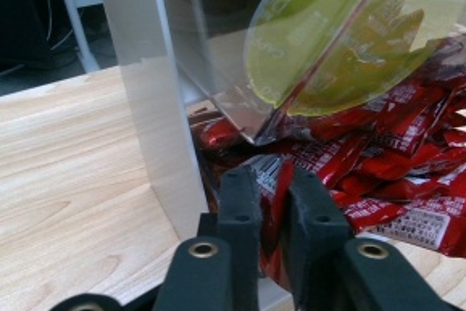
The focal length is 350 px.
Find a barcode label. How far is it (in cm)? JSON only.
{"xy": [418, 228], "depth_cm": 12.5}
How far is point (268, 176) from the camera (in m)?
0.106
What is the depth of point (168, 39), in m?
0.106
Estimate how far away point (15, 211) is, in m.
0.247
